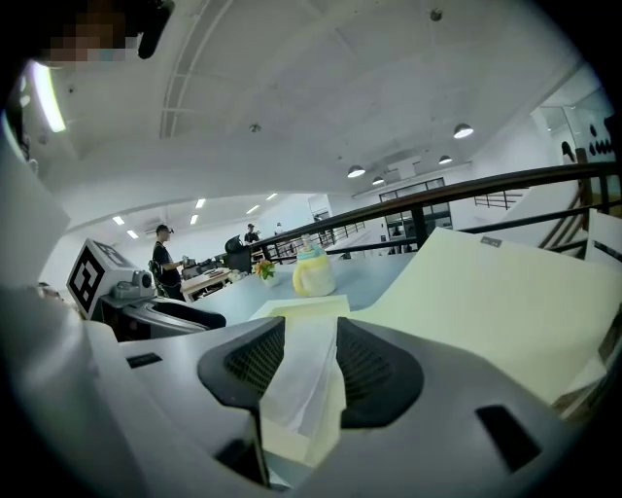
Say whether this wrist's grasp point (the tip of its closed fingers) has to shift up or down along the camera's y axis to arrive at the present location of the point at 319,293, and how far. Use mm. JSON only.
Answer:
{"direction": "down", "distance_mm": 103}

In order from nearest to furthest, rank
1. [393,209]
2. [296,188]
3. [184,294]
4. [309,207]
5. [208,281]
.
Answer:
[393,209], [184,294], [208,281], [296,188], [309,207]

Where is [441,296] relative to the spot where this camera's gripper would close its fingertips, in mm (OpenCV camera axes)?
(180, 13, 44)

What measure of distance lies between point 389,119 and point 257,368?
5.090 metres

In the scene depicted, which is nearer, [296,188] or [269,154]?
[269,154]

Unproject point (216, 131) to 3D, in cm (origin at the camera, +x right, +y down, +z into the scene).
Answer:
(-190.5, -231.5, 220.0)

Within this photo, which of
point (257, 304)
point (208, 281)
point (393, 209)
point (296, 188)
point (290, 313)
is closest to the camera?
point (290, 313)

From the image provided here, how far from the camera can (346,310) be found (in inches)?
14.06

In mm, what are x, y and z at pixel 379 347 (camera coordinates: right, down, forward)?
(36, 53, 63)

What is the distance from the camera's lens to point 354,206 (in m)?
6.913

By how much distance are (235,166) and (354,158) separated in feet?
13.136

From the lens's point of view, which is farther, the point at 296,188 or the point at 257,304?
the point at 296,188

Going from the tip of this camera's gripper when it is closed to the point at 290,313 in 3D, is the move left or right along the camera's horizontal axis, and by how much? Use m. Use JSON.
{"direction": "left", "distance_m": 0.049}

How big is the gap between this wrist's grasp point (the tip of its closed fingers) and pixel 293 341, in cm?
25.3

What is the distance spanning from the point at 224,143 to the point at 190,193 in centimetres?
125.6

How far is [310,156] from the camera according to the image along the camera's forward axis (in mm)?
4115

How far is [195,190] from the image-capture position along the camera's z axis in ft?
7.200

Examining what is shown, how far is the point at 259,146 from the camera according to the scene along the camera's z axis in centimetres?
294.3

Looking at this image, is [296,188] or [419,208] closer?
[419,208]

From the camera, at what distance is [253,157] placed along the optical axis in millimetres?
2909

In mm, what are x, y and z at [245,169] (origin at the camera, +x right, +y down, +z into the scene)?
(-1432, -1685, 2849)

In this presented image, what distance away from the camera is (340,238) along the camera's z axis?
599.9cm

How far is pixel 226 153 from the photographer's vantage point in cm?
248.5

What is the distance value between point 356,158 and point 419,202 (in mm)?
5170

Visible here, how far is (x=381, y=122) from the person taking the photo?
3108 mm

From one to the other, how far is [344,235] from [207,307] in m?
5.957

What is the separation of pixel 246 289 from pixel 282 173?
3.529 m
